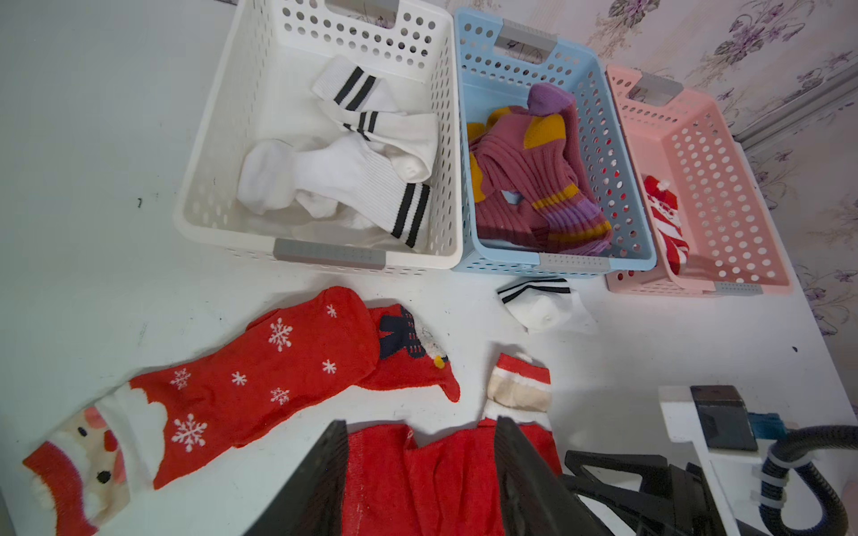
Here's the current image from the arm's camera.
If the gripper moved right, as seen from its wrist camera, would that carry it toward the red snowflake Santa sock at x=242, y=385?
no
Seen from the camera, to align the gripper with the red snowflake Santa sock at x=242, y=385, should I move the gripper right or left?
left
